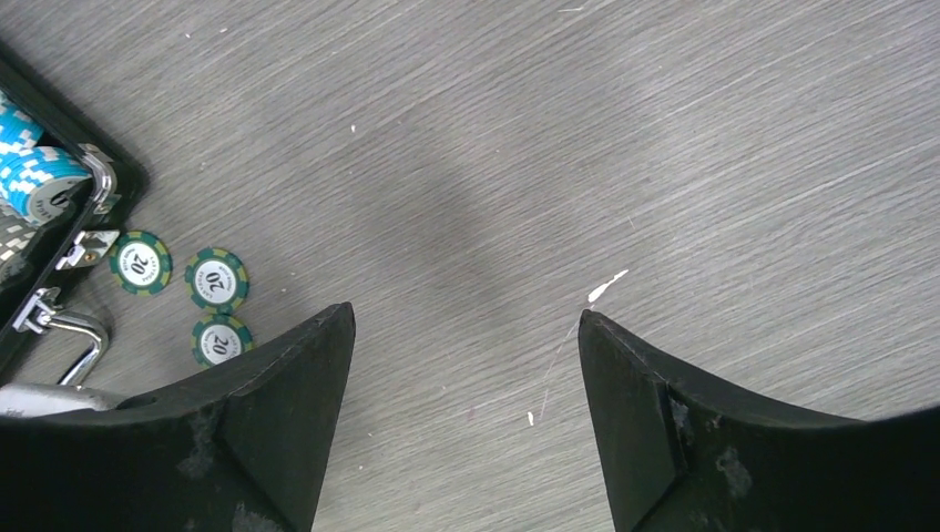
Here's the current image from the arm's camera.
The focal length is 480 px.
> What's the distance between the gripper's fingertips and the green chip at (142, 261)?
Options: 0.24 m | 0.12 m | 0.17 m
0.24 m
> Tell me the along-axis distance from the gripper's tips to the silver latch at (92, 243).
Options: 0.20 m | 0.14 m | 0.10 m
0.10 m
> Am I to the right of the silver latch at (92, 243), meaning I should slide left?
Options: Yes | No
Yes
